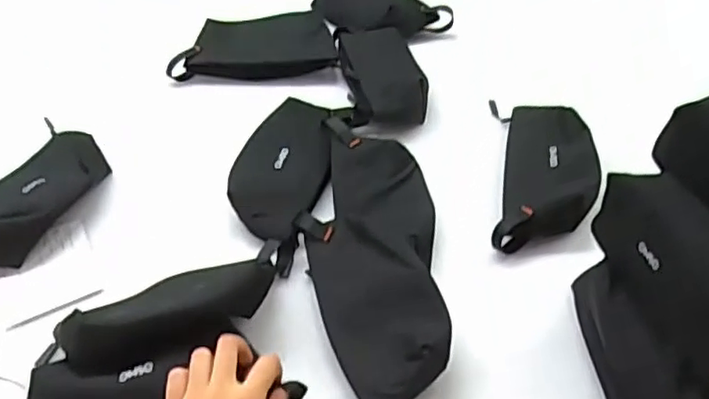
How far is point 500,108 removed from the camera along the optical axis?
2.548 ft

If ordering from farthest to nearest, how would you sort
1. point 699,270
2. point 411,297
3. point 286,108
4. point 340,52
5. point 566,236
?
point 340,52
point 286,108
point 566,236
point 411,297
point 699,270

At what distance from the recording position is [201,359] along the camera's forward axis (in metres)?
0.48

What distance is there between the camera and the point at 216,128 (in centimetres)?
76.8

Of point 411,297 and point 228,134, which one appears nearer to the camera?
point 411,297

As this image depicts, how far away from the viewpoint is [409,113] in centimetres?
74.3

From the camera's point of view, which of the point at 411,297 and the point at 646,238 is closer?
the point at 646,238

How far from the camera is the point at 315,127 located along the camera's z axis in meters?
0.71

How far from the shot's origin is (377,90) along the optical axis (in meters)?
0.74

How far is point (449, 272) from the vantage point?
0.62 metres

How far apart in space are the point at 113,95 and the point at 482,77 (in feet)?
1.57

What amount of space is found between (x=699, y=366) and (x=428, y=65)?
52.9cm

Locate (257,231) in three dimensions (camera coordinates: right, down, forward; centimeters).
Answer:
(-9.9, 3.3, 64.3)

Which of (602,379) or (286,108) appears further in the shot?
(286,108)

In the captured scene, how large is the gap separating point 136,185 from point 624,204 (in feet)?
1.65

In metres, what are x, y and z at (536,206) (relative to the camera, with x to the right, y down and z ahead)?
(0.182, 0.007, 0.627)

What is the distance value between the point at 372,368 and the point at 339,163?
9.28 inches

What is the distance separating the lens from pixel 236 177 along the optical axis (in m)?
0.66

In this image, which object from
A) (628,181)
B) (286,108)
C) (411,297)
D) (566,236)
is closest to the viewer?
(628,181)

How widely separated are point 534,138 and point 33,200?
21.19 inches

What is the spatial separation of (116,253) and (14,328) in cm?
11.4

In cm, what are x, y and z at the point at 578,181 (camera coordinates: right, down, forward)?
(22.9, -1.9, 64.1)

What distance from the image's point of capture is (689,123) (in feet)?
1.53
